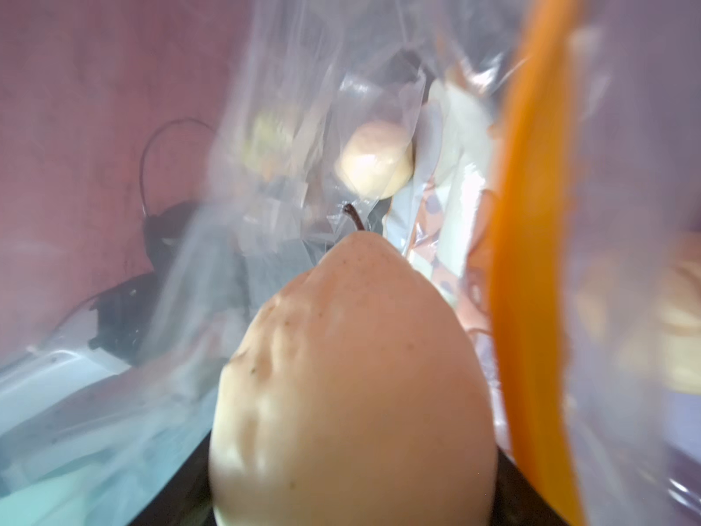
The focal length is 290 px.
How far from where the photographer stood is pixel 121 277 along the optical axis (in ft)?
2.090

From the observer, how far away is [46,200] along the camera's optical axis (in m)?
0.532

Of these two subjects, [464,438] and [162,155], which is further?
[162,155]

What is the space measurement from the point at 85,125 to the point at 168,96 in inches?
6.19

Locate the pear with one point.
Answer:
(351,386)

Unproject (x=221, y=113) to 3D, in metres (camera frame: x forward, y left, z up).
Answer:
(0.674, 0.300, 0.323)

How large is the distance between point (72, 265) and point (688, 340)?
2.735 ft

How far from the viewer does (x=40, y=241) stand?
21.29 inches

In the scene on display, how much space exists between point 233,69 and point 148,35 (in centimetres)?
16.3

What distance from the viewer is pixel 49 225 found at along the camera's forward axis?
1.784ft

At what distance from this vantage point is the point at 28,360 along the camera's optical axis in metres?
0.295

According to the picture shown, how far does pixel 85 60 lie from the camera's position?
1.702ft

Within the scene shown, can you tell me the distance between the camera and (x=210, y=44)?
0.629 m

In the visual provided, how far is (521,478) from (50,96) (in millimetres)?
779

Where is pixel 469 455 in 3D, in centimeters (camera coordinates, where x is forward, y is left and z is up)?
(6.3, -2.5, -3.8)

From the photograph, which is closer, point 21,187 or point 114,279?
point 21,187

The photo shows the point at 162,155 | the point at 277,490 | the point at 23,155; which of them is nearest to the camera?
the point at 277,490

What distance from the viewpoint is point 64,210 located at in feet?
1.809
